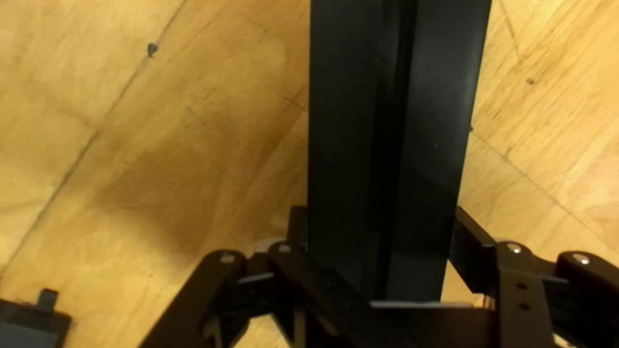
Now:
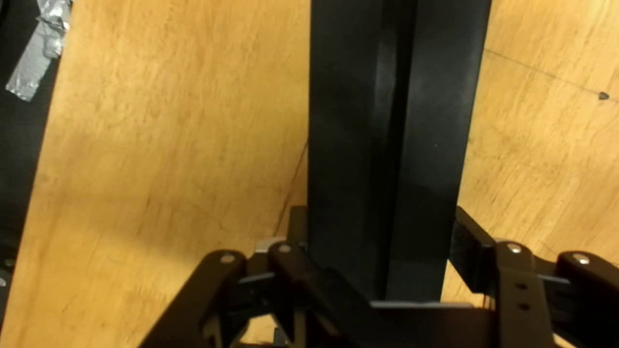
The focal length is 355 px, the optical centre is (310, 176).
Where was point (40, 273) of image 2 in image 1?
out of view
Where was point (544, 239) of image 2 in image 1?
hidden
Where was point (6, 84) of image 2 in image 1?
out of view
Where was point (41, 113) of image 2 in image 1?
out of view
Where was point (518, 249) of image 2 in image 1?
on the gripper
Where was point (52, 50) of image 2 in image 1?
out of view
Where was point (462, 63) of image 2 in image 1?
moved
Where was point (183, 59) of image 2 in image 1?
out of view
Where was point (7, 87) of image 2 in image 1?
out of view
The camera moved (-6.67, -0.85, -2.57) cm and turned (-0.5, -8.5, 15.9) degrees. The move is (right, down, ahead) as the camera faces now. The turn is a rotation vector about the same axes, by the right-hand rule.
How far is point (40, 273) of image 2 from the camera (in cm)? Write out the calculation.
Same point in image 1: out of view, so can't triangulate
Depth by eye ≈ 21.9 cm
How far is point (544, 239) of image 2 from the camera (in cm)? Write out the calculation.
Same point in image 1: hidden, so can't triangulate
Depth by eye ≈ 22.3 cm
